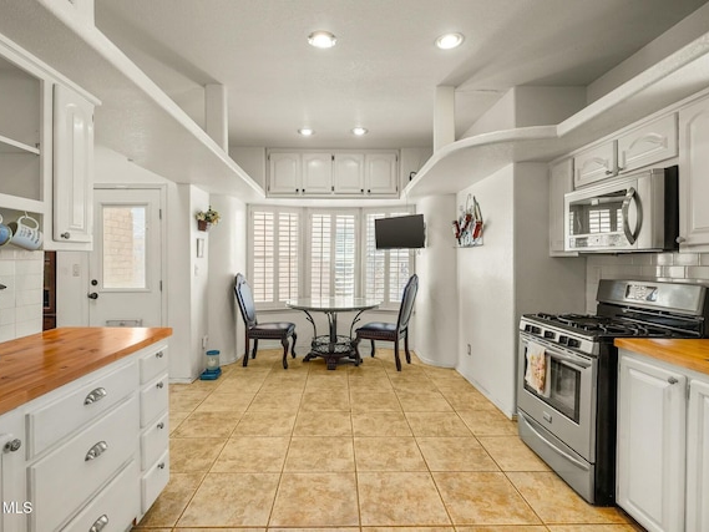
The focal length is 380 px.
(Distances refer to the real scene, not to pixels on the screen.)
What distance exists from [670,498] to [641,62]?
99.4 inches

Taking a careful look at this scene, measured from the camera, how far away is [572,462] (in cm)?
220

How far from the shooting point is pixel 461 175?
3.67m

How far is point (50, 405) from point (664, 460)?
8.05 feet

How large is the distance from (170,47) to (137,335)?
189 cm

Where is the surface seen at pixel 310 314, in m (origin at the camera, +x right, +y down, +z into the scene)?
(-0.66, 0.73, 5.72)

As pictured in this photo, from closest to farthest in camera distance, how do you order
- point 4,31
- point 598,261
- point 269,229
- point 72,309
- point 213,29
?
point 4,31
point 213,29
point 598,261
point 72,309
point 269,229

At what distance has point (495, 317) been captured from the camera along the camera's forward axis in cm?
355

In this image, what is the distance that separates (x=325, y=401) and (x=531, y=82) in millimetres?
3199

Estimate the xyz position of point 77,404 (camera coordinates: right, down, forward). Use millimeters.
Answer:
(-1021, 510, 1385)

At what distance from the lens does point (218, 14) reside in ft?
6.99

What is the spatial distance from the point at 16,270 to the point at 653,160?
3.47 metres

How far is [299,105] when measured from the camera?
350 cm

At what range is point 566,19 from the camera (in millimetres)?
2215

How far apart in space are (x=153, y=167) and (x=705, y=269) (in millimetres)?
4005

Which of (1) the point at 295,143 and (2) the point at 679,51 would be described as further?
(1) the point at 295,143

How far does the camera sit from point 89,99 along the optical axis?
1856 millimetres

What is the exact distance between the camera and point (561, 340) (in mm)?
2307

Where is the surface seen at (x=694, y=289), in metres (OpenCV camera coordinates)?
(1.84, 0.13, 2.12)

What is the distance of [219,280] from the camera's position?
4.61m

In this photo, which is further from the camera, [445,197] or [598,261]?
[445,197]

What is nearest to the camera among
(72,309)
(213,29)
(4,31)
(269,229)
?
(4,31)

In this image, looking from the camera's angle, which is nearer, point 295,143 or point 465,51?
point 465,51
